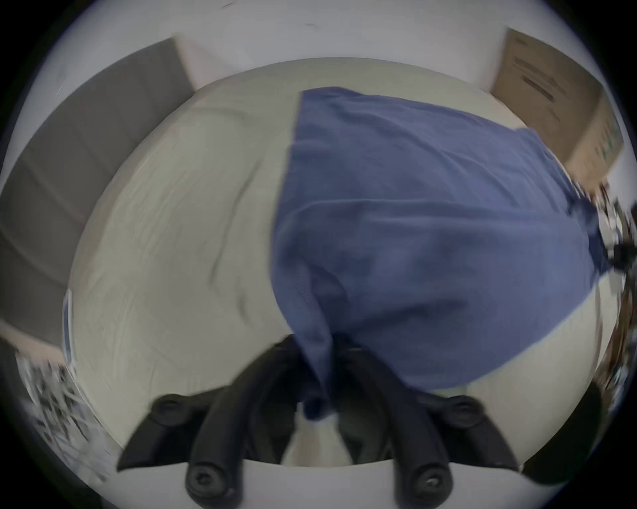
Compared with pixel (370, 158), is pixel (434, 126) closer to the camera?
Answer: Nope
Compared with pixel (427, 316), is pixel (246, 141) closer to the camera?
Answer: Nope
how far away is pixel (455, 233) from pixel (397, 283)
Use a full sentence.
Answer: The 3D distance between pixel (397, 283) and pixel (455, 233) comes to 6.7 cm.
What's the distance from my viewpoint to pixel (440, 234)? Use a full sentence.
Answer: Pixel (440, 234) has a depth from the camera of 12.6 cm.
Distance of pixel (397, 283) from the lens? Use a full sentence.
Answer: From the lens, pixel (397, 283) is about 11.9 cm away.
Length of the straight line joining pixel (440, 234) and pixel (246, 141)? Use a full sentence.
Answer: Pixel (246, 141) lies at a distance from pixel (440, 234) of about 23.3 cm.
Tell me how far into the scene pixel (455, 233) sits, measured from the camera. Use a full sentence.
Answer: The camera is separated from pixel (455, 233) by 12.5 cm.
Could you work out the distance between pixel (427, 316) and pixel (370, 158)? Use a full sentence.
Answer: distance from pixel (427, 316) to pixel (370, 158) is roughly 14.5 cm
